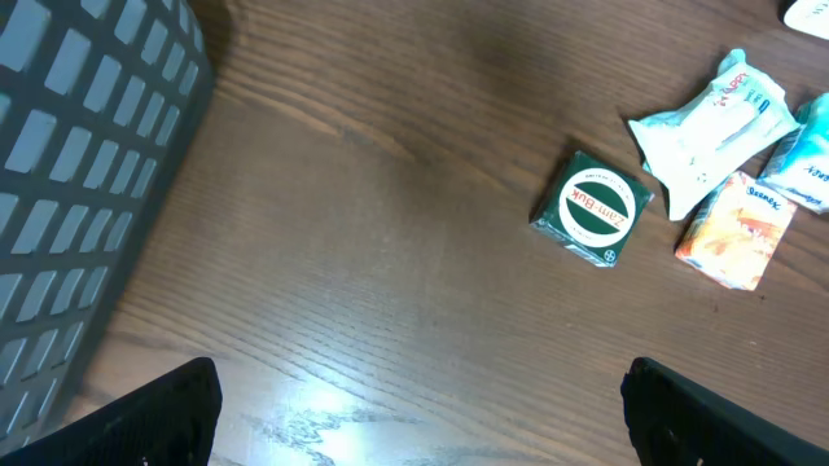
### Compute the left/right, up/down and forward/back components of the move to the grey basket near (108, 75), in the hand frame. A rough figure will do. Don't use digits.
Left by fourteen centimetres; up by five centimetres; forward by fourteen centimetres

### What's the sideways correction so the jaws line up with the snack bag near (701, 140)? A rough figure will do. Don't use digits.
Right by twenty-one centimetres

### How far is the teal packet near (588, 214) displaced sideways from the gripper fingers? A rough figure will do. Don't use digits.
Right by twelve centimetres

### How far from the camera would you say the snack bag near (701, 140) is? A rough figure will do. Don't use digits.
Thirty centimetres

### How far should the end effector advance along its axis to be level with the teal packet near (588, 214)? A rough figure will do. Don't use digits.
Twenty centimetres

